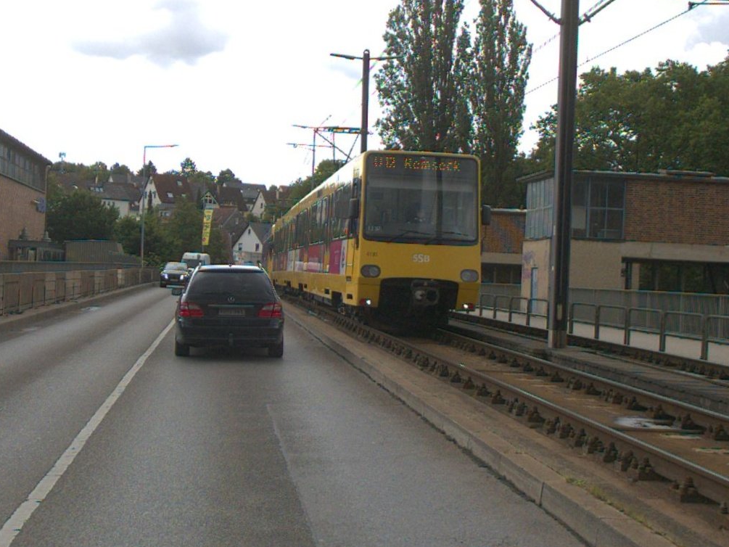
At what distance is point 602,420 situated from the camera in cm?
1204

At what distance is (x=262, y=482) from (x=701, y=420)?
522cm

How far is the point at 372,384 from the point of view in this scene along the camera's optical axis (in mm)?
15447

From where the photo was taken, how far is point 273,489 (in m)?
8.21

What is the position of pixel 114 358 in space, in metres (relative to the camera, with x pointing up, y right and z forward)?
(-1.31, -4.00, 18.59)

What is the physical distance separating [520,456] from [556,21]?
478 inches

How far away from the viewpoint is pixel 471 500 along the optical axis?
7.81 meters

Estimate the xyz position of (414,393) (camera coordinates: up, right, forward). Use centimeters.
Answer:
(-125, 54, 1296)

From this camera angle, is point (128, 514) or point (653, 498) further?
point (653, 498)

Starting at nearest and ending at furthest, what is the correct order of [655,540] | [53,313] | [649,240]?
[655,540], [53,313], [649,240]

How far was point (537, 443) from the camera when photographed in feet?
31.1

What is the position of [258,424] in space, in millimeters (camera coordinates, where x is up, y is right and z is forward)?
(-1416, -1039, 11495)

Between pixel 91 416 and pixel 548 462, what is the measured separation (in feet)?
16.9

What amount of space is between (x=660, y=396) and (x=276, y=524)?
6.85 metres

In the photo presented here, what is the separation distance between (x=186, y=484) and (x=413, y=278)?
15652 mm

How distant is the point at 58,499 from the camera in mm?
7526

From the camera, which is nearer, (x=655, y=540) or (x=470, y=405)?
(x=655, y=540)

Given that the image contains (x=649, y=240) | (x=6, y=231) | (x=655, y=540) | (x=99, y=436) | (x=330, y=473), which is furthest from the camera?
(x=6, y=231)

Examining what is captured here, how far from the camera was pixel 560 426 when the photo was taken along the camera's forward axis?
10791mm

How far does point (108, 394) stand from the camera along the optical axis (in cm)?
1355

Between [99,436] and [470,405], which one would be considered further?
[470,405]

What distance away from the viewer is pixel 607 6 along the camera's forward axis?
777 inches

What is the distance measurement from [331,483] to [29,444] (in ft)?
9.64
